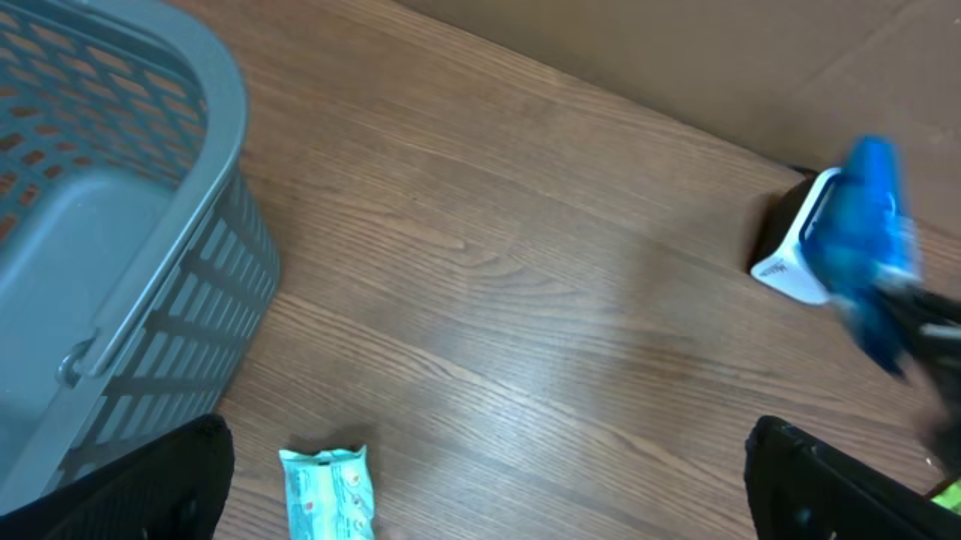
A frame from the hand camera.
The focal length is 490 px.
### In a mirrored, selfie-style preview of this shot, which way from the blue packet seen at x=859, y=246 is the teal packet seen at x=328, y=482: right or left?
right

### If a push sent the teal packet seen at x=328, y=482 sliding toward the blue packet seen at x=859, y=246, which direction would it head from the camera's viewpoint, right or left?
right

